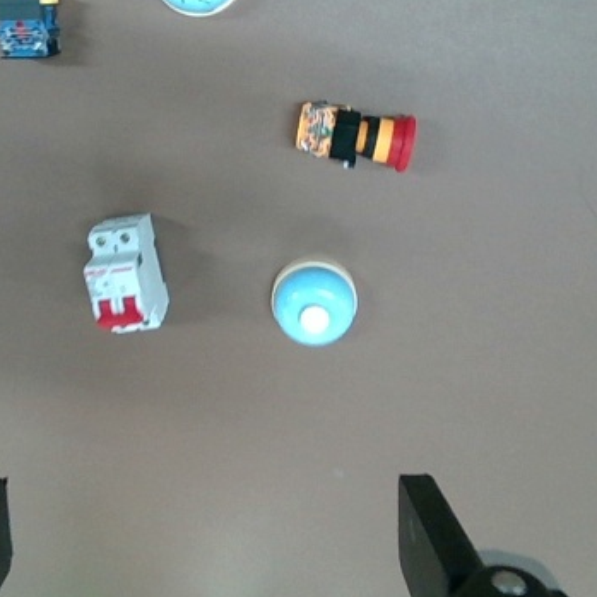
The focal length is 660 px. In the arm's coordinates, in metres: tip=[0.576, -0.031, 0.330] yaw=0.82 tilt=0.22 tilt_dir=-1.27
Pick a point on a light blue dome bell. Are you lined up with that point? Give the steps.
Light blue dome bell: at (313, 303)
Spot straight below the gripper: (278, 189)
Gap right in the image ≈ 0.027 m
Gap up in the image ≈ -0.076 m
Image right, in the arm's axes = (cos(yaw), sin(yaw)) = (cos(0.82), sin(0.82)) = (0.682, 0.731)
Image up, in the arm's axes = (-sin(yaw), cos(yaw)) = (-0.731, 0.682)
Move = gap right × image right + gap up × image up = 0.027 × (0.682, 0.731) + (-0.076) × (-0.731, 0.682) = (0.074, -0.032) m
Goal = tip + move = (0.576, -0.031) + (0.074, -0.032) = (0.650, -0.063) m
Distance to move = √(0.074² + (-0.032)²) = 0.081 m
Lined up (within 0.02 m)? 0.081 ≥ 0.02, so no
